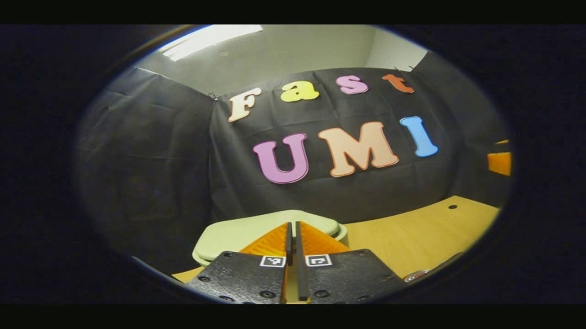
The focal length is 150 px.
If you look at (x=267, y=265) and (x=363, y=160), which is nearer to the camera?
(x=267, y=265)

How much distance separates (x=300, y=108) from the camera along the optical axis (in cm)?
77.1

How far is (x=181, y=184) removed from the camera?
0.591m

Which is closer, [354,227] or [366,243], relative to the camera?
[366,243]

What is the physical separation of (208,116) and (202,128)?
0.559 ft

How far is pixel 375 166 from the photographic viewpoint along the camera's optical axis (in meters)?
0.615

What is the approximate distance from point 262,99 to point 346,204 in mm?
915

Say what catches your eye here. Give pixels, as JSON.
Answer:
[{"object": "pale green bin lid", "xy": [238, 230]}]

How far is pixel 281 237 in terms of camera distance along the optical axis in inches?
4.23

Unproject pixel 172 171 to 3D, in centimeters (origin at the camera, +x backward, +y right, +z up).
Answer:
(-54.5, -61.2, -2.9)

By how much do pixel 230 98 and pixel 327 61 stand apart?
90.5 cm

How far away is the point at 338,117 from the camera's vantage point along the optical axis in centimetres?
69.0

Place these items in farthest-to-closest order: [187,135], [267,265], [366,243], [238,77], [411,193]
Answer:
[238,77] → [187,135] → [411,193] → [366,243] → [267,265]

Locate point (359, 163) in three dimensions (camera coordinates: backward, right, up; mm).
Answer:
(-633, 315, 14)

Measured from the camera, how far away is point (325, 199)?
693 mm

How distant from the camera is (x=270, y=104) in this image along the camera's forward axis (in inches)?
33.26

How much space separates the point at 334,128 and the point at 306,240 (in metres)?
0.673

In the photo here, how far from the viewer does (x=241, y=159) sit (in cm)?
82.1
